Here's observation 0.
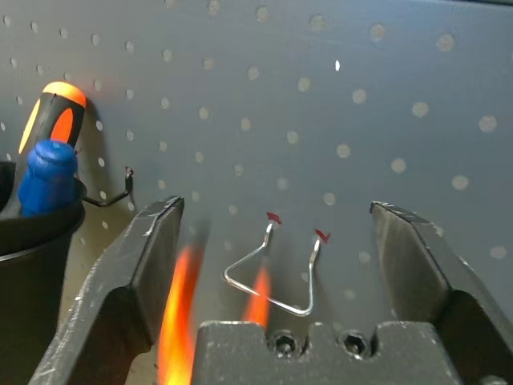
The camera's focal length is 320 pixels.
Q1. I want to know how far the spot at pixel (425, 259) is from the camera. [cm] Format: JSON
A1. {"result_cm": 8.6}

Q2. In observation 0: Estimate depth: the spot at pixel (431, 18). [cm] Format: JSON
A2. {"result_cm": 11.3}

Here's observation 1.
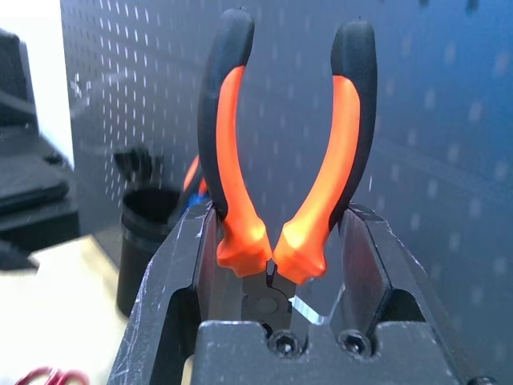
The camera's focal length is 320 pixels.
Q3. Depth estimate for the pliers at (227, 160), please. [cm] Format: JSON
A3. {"result_cm": 11.4}

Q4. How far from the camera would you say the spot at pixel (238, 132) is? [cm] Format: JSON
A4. {"result_cm": 29.4}

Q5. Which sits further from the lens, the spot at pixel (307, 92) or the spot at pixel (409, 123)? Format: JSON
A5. {"result": "spot at pixel (307, 92)"}

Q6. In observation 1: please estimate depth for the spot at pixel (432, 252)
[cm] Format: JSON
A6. {"result_cm": 19.5}

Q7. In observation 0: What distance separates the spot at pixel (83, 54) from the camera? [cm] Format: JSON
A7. {"result_cm": 18.5}

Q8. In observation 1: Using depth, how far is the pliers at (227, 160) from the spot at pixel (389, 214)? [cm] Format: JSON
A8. {"result_cm": 14.1}

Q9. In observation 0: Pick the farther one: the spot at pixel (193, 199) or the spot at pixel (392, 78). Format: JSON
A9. {"result": "spot at pixel (193, 199)"}

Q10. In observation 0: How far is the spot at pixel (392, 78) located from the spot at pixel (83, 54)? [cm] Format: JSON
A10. {"result_cm": 17.0}

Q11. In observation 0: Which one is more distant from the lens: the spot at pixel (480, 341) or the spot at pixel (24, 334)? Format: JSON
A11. {"result": "spot at pixel (24, 334)"}

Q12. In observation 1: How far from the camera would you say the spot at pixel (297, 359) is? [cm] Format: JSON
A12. {"result_cm": 6.4}

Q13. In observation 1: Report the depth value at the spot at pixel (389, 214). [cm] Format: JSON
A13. {"result_cm": 21.0}

